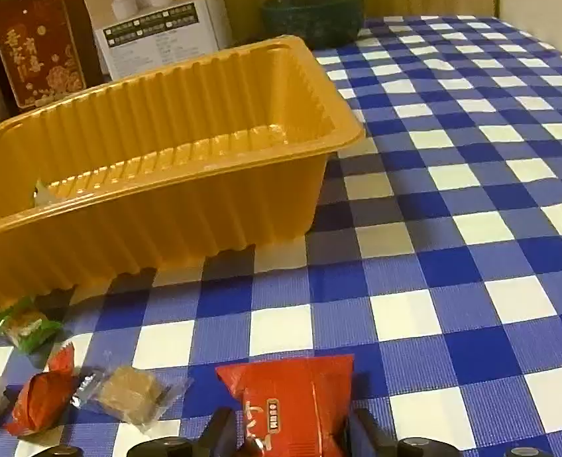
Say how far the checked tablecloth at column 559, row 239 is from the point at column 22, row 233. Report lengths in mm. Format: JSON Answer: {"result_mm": 278}
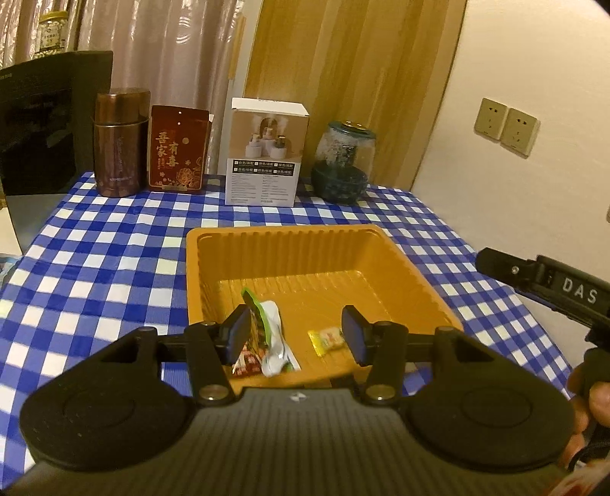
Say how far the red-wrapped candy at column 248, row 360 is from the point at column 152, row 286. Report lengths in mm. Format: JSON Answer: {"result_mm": 160}
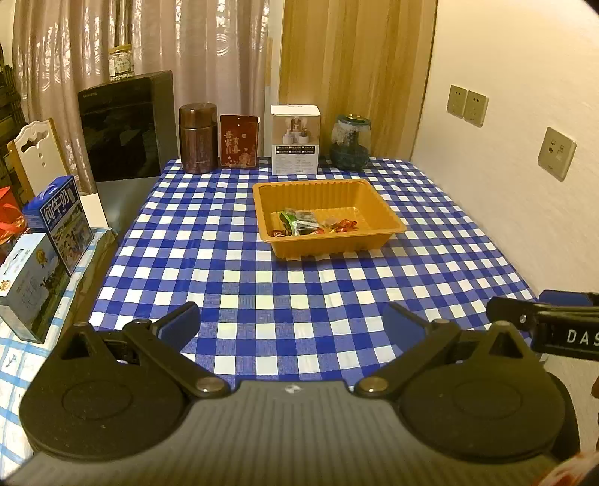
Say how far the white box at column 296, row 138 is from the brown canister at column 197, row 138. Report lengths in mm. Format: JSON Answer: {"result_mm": 275}
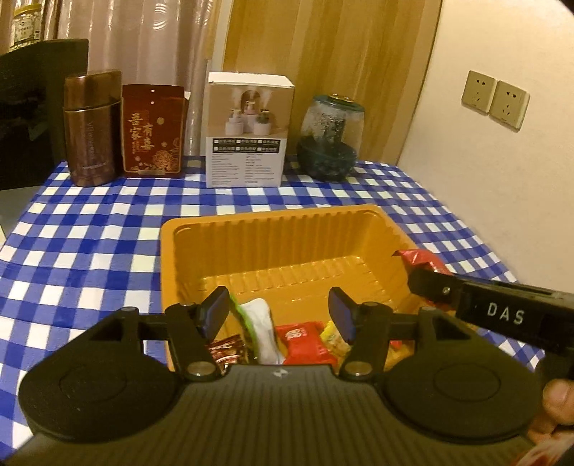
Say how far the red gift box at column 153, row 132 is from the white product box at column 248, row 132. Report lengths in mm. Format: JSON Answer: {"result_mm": 161}
